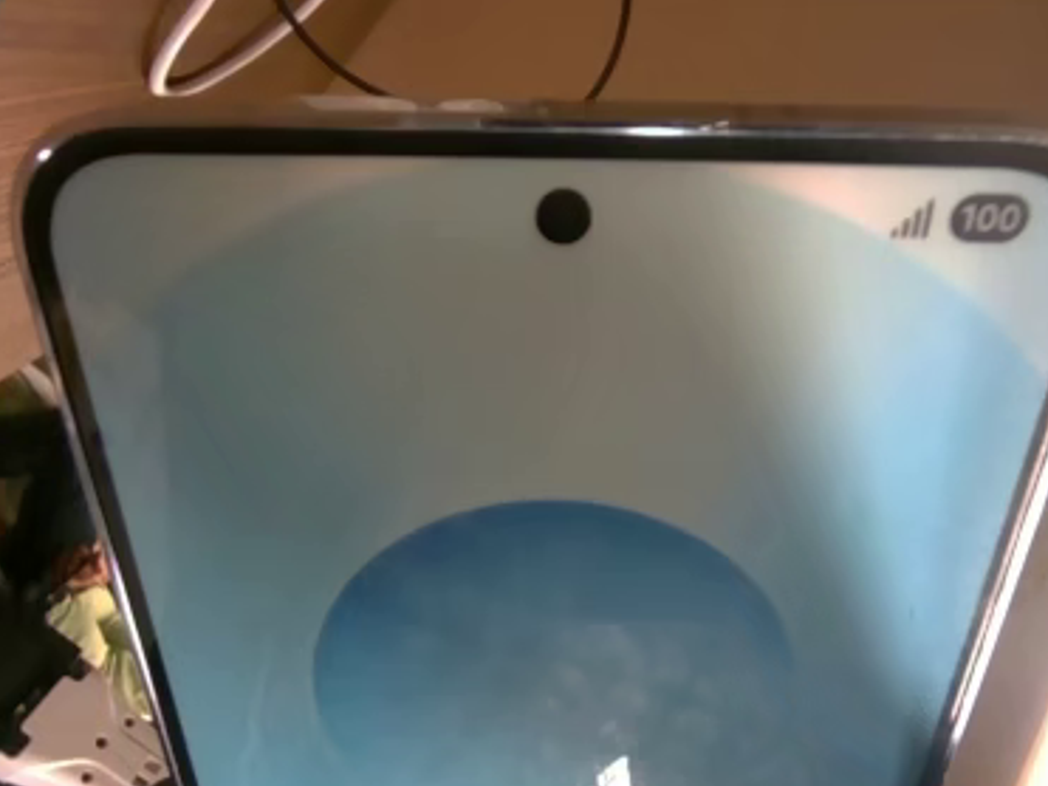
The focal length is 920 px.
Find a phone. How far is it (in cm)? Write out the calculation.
Pixel: (569, 400)
Opposite edges: (114, 559), (1018, 559)
Size in the image = 1018 - 114 = 904 px
Real size ≈ 6.9 cm
Distance = focal length · real size / size in the image = 920 · 6.9 / 904 = 7.0 cm
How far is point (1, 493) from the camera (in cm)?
163.6
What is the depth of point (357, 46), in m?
0.776
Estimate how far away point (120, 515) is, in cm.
6.9
